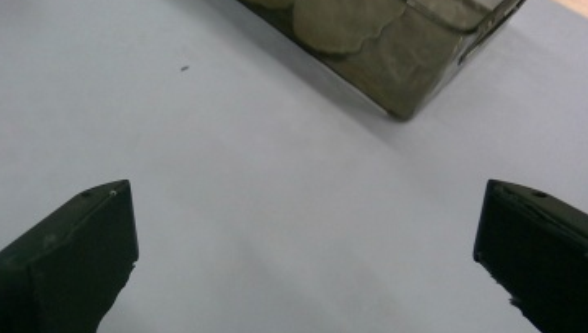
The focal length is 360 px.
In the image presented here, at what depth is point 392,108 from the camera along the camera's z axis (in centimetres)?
23.2

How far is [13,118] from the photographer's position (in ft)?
0.692

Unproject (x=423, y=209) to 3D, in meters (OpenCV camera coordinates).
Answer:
(0.075, 0.025, 0.211)

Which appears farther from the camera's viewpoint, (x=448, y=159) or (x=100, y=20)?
(x=100, y=20)

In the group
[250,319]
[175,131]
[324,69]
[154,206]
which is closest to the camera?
[250,319]

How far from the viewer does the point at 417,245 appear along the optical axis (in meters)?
0.200

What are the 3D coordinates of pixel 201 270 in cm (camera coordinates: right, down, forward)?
(-4.8, 5.4, 18.2)

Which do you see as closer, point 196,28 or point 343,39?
point 343,39

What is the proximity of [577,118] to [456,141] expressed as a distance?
0.093m

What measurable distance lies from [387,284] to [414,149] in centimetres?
8.8

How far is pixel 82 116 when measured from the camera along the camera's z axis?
216 mm

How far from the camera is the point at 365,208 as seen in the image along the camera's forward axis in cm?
20.7

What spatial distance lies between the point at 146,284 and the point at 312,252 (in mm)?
88

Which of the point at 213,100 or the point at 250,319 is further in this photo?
the point at 213,100

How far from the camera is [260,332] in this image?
17.1 centimetres

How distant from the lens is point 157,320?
16.8 cm

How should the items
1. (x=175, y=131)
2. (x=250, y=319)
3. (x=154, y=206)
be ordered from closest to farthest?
(x=250, y=319) < (x=154, y=206) < (x=175, y=131)

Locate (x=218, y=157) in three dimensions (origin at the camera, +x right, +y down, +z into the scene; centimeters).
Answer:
(-4.6, -0.5, 21.2)

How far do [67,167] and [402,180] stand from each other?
199 mm

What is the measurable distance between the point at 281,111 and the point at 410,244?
112mm

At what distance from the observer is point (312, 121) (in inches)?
9.09

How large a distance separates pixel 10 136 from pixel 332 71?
0.687 ft

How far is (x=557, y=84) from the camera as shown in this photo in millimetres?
268
